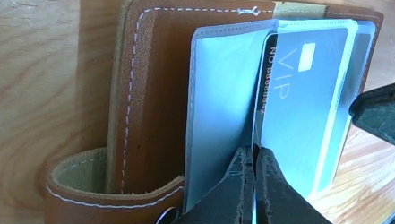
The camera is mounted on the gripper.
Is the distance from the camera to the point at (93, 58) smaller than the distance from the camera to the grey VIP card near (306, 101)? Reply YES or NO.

YES

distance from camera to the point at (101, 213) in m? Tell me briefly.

About 0.097 m.

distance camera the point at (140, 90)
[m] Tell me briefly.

Roughly 0.100 m.

